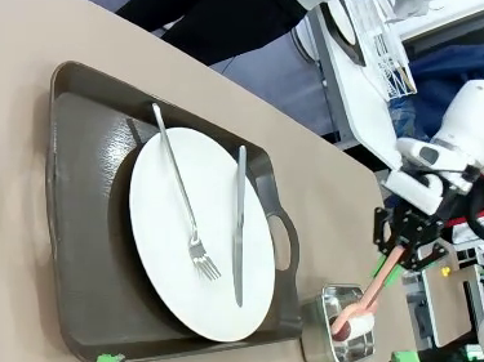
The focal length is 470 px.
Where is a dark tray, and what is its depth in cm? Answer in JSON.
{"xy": [111, 308], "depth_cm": 41.1}
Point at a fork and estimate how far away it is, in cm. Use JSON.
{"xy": [205, 266], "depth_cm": 52.4}
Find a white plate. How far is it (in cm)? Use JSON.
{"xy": [199, 302], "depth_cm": 50.1}
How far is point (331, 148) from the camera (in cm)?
104.7
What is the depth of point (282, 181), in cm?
78.6
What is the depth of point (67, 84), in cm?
42.0
